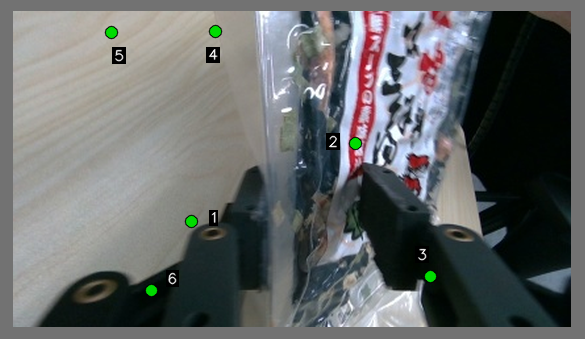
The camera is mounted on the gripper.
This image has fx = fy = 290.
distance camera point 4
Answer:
~25.7 centimeters.
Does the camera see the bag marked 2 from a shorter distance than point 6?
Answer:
No.
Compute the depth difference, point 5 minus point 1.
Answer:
~4.6 centimeters.
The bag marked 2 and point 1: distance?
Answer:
~9.8 centimeters.
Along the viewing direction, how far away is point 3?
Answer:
~6.9 centimeters.
